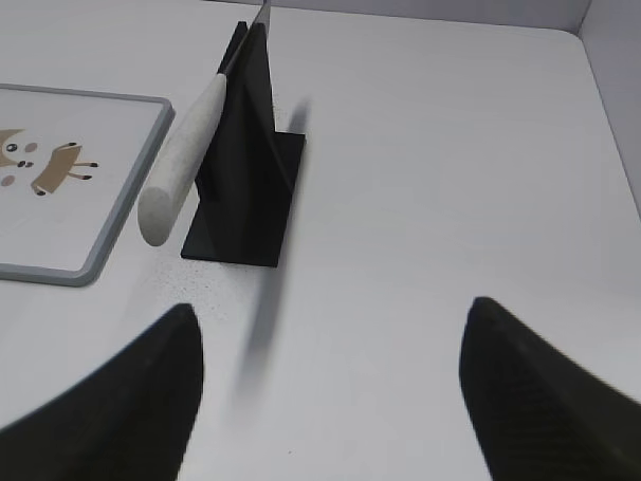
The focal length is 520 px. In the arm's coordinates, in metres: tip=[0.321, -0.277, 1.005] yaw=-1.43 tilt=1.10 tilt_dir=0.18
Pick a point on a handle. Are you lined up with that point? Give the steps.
Handle: pixel (185, 158)
Spot straight below the gripper: below the image
Offset right in the image ≈ -0.084 m
Offset up in the image ≈ 0.155 m
Image right, in the arm's axes = (cos(yaw), sin(yaw)) = (cos(-1.43), sin(-1.43)) = (0.140, -0.990)
Image up, in the arm's axes = (-sin(yaw), cos(yaw)) = (0.990, 0.140)
Move = offset right × image right + offset up × image up = -0.084 × (0.140, -0.990) + 0.155 × (0.990, 0.140) = (0.142, 0.105) m
Target = tip + move = (0.321, -0.277) + (0.142, 0.105) = (0.463, -0.172) m
Length of the move = √(0.142² + 0.105²) = 0.177 m
Lined up (within 0.02 m)? 0.177 ≥ 0.02, so no
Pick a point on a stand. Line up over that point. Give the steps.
Stand: pixel (249, 179)
Spot straight below the gripper: below the image
Offset right in the image ≈ -0.075 m
Offset up in the image ≈ 0.234 m
Image right, in the arm's axes = (cos(yaw), sin(yaw)) = (cos(-1.43), sin(-1.43)) = (0.140, -0.990)
Image up, in the arm's axes = (-sin(yaw), cos(yaw)) = (0.990, 0.140)
Move = offset right × image right + offset up × image up = -0.075 × (0.140, -0.990) + 0.234 × (0.990, 0.140) = (0.221, 0.107) m
Target = tip + move = (0.321, -0.277) + (0.221, 0.107) = (0.542, -0.170) m
Length of the move = √(0.221² + 0.107²) = 0.246 m
Lined up before the move (within 0.02 m)? 0.246 ≥ 0.02, so no
